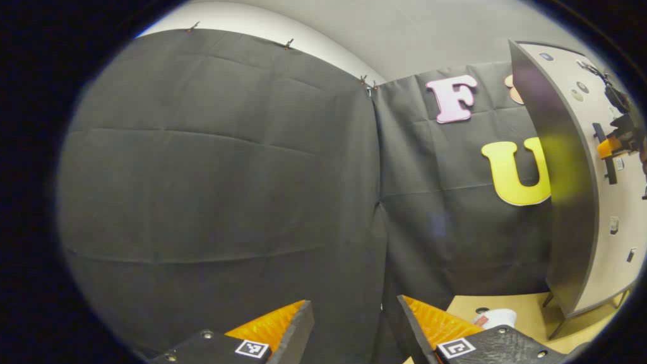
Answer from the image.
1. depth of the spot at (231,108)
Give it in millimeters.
645 millimeters
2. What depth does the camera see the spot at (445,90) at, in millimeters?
903 millimeters
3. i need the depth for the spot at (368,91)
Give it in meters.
1.329 meters
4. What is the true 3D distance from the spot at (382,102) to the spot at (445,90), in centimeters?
42.4 centimeters
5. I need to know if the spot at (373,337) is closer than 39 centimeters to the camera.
no
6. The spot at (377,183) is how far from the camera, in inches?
42.0 inches
